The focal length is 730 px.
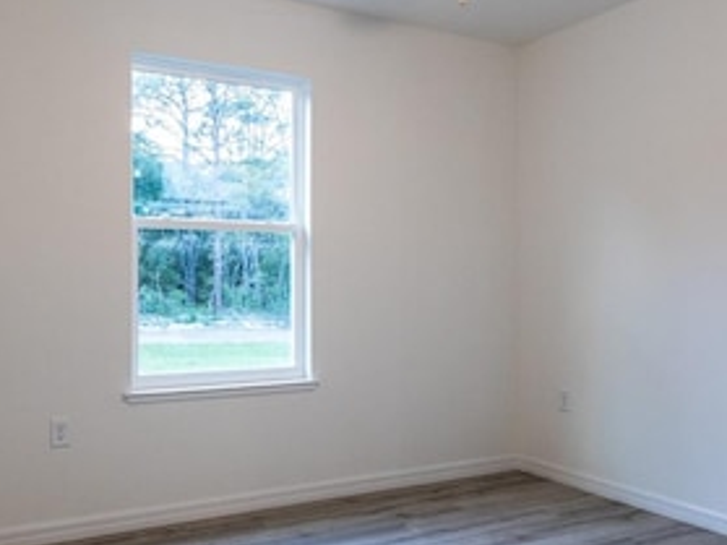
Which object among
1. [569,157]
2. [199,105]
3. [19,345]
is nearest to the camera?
[19,345]

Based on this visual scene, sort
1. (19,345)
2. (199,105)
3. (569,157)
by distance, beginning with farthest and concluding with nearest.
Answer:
1. (569,157)
2. (199,105)
3. (19,345)

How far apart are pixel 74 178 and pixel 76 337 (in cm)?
68

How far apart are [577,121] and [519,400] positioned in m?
1.62

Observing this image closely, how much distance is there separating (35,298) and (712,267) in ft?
9.77

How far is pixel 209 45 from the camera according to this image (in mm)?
3370

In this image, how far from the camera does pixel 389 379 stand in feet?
12.9

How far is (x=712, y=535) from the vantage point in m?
3.28

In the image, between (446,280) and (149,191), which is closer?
(149,191)

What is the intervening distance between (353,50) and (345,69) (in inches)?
4.3

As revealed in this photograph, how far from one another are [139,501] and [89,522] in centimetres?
23

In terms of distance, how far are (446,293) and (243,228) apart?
1249mm

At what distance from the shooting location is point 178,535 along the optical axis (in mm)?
3082

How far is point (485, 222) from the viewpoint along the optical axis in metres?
4.29

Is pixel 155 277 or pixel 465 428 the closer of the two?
pixel 155 277

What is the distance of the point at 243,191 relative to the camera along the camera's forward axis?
358 cm

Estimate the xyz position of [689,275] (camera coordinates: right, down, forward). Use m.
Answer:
(1.49, 0.02, 3.49)

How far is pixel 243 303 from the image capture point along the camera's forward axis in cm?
358

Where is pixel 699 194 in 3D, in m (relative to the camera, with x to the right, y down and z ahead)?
(1.52, -0.35, 3.45)

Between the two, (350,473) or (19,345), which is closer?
(19,345)

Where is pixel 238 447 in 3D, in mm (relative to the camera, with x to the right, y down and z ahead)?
(-611, 842, 3429)

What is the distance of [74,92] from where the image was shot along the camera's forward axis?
10.0 feet

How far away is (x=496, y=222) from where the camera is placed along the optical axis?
14.2 ft
